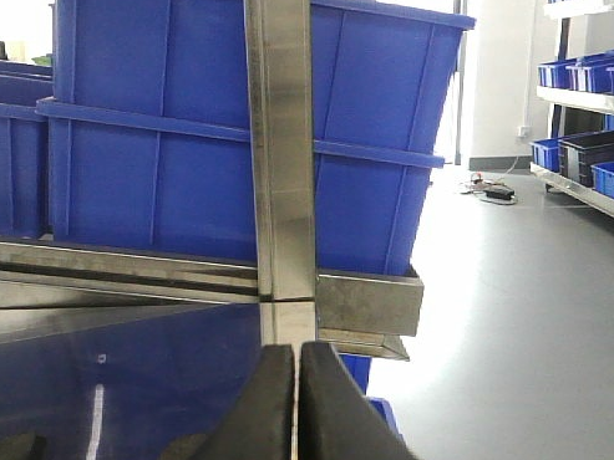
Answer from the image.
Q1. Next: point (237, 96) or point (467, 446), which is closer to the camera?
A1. point (237, 96)

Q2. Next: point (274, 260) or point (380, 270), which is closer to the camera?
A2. point (274, 260)

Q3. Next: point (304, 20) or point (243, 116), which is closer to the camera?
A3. point (304, 20)

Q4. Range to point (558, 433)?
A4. roughly 1927mm

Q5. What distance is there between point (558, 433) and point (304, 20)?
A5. roughly 1758mm

